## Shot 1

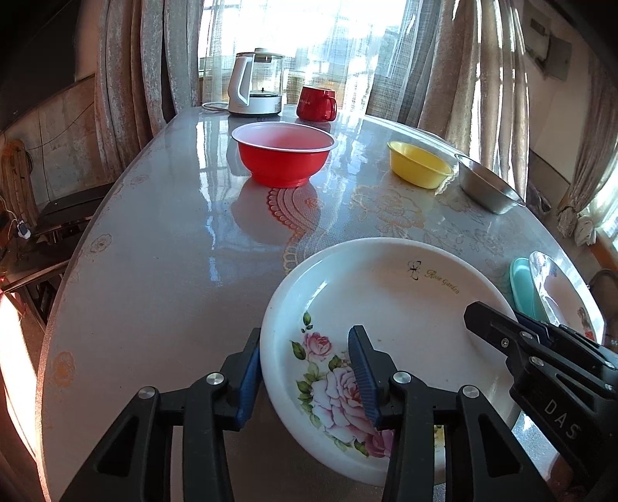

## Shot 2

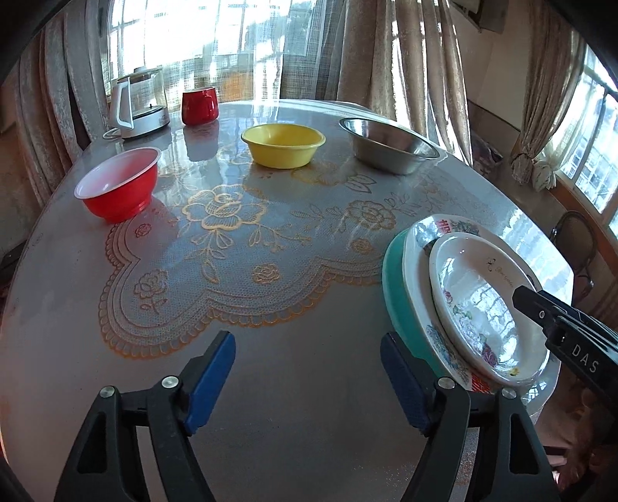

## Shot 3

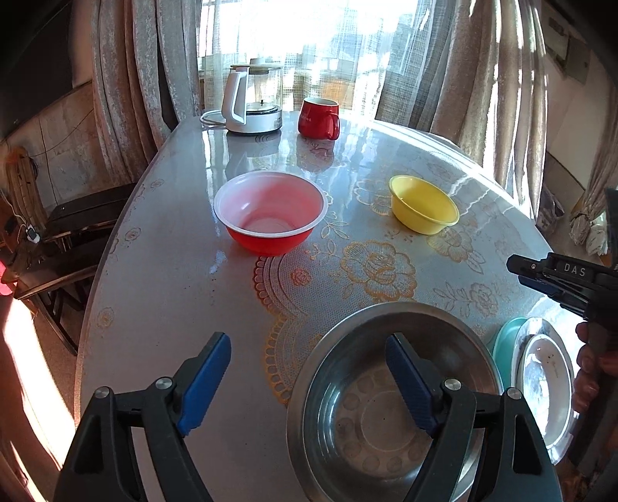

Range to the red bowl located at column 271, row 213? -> 28 centimeters
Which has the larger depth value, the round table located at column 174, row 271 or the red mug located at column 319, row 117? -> the red mug
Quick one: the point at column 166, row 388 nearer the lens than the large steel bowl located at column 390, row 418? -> yes
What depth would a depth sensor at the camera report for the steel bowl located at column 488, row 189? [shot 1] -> 29 centimeters
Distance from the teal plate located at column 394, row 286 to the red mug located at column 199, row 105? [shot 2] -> 51 centimeters
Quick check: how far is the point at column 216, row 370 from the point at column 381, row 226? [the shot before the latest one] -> 21 centimeters
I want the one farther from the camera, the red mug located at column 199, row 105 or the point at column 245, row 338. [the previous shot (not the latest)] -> the red mug located at column 199, row 105
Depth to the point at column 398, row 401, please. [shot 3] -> 17 centimeters
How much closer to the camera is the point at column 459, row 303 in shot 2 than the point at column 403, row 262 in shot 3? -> 11 centimeters
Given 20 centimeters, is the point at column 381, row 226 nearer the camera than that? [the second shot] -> no
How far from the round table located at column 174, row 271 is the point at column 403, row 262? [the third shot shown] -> 26 centimeters
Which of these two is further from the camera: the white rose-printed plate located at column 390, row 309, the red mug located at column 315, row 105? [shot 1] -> the red mug
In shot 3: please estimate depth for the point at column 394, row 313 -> 16 centimeters
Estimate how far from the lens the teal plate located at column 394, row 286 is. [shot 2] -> 15 centimeters
